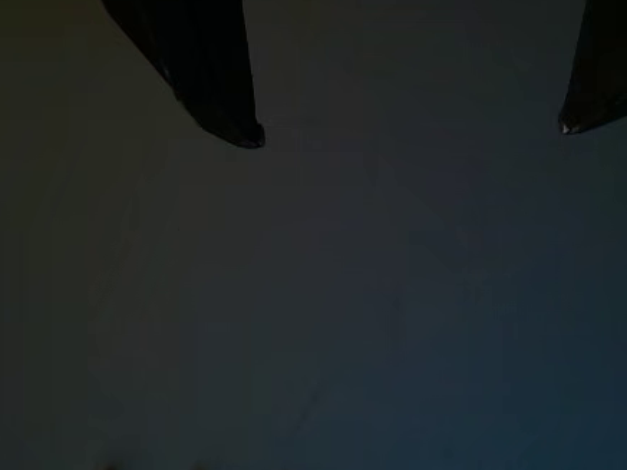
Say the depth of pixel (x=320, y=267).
0.296 m
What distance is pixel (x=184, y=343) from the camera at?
0.274 m
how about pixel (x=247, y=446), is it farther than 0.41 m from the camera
Nope
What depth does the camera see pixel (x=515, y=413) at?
0.299 m
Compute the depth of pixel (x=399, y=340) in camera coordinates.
0.296 m
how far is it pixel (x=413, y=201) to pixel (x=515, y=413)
0.126 m
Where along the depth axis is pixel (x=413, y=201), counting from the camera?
0.314 m
